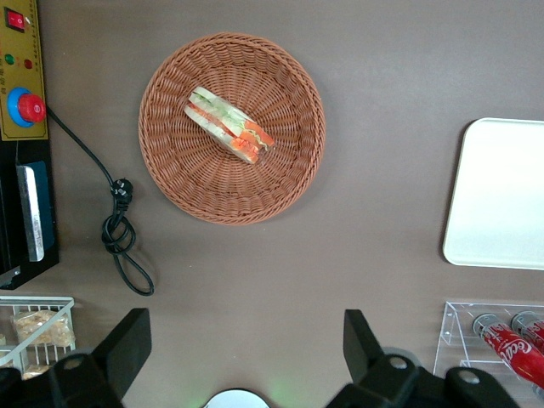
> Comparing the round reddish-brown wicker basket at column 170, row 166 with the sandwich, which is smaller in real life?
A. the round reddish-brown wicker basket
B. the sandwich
B. the sandwich
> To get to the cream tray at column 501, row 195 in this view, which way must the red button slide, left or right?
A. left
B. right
B. right
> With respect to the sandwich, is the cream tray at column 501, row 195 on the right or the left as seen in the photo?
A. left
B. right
B. right
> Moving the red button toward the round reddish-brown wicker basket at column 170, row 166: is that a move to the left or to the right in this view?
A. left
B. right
B. right
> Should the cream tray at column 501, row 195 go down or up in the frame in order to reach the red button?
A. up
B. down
A. up
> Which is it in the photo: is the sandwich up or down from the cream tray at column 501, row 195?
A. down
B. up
B. up
